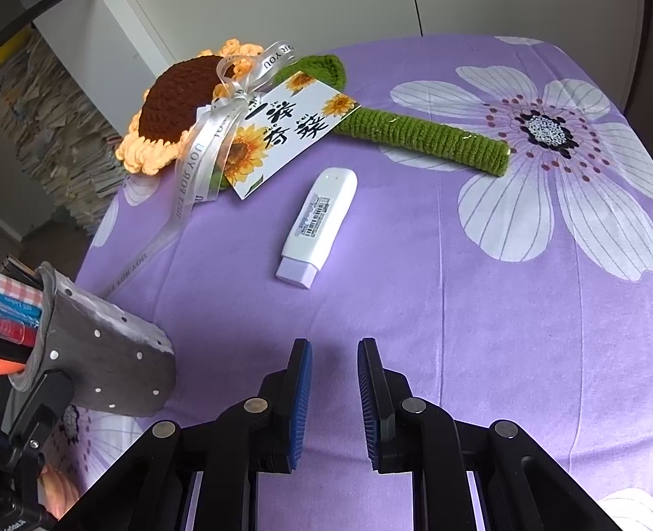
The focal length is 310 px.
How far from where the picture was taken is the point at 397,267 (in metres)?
0.16

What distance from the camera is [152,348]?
0.16 m

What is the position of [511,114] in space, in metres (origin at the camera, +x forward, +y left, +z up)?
(0.190, -0.146, 0.121)

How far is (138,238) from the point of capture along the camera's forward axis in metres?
0.26

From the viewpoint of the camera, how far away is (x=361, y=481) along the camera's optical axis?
11.4 cm

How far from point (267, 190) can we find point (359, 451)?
0.19 m

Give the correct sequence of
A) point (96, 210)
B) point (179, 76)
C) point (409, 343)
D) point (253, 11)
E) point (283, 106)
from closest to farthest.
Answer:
point (409, 343), point (283, 106), point (179, 76), point (253, 11), point (96, 210)

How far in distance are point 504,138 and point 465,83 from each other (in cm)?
8.7

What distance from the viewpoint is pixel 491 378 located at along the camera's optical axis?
0.12 metres

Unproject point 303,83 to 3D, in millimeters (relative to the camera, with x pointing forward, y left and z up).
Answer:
(228, 21, 155)

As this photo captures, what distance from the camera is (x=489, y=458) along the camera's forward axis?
5.9 centimetres

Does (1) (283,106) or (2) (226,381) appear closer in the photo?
(2) (226,381)

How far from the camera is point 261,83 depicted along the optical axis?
0.25 meters

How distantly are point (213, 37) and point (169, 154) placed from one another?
440mm

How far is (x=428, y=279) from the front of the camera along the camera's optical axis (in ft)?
0.51

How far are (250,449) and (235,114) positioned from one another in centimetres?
22.1

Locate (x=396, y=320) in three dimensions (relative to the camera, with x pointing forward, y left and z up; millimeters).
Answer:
(149, -35, -28)

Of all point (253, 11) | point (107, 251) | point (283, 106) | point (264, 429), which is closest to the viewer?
point (264, 429)

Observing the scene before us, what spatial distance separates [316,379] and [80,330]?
123 mm

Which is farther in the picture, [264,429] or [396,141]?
[396,141]

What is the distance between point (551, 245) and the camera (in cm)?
13.8

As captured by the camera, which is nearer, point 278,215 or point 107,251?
point 278,215

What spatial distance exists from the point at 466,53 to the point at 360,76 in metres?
0.13
